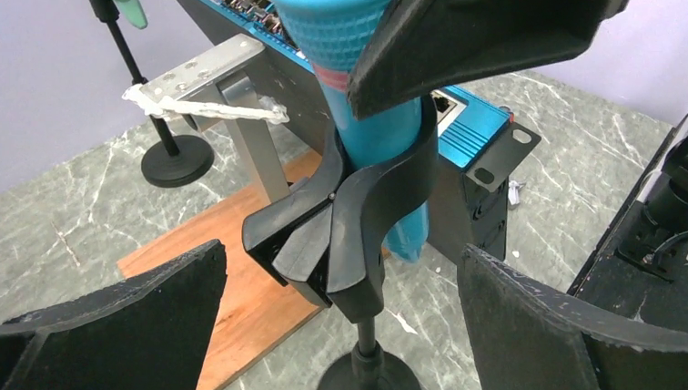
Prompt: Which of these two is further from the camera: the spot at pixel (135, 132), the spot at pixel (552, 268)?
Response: the spot at pixel (135, 132)

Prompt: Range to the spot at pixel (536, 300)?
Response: 3.5 inches

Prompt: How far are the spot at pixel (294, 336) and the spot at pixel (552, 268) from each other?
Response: 13.0 inches

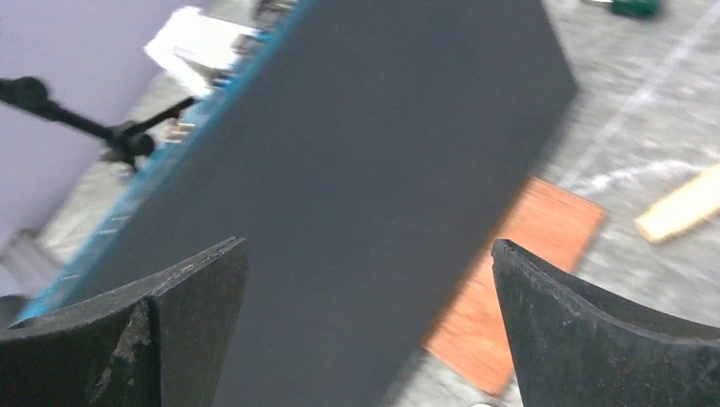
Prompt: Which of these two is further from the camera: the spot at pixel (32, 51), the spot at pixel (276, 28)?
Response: the spot at pixel (32, 51)

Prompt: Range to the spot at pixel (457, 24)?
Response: 12.6 inches

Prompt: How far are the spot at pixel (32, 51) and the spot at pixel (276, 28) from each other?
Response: 24.0 inches

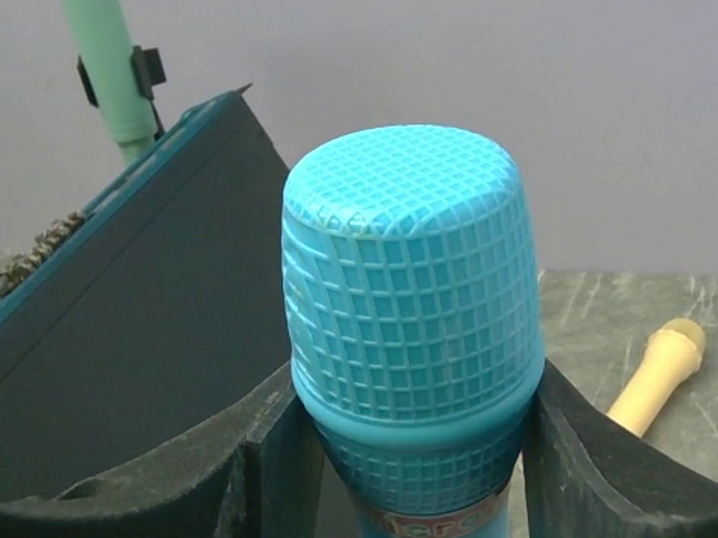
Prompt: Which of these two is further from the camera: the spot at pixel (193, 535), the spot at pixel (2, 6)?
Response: the spot at pixel (2, 6)

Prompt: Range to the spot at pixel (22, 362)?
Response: 11.8 inches

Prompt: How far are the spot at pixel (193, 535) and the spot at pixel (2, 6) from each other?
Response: 29.2 inches

